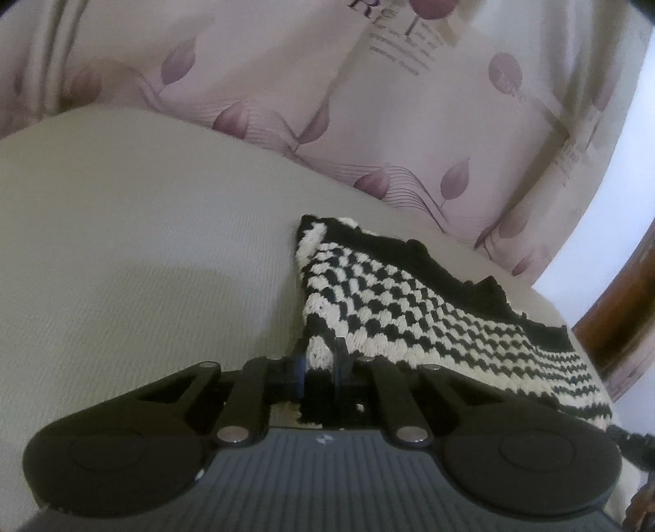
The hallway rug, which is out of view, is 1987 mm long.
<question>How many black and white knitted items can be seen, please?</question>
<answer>Just one</answer>
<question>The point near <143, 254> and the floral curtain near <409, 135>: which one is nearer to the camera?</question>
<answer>point near <143, 254></answer>
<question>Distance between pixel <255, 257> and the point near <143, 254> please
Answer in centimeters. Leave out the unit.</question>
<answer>8.9</answer>
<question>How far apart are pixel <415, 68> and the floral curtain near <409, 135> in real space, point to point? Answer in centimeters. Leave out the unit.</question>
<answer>11.4</answer>
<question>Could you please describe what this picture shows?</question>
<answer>A dark gripper is in front of a black and white knitted item lying on a pale padded surface, with a leaf-patterned curtain behind it.</answer>
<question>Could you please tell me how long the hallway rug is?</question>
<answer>The hallway rug is 1987 mm long.</answer>
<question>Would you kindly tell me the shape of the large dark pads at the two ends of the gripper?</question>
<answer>Rounded, like discs</answer>
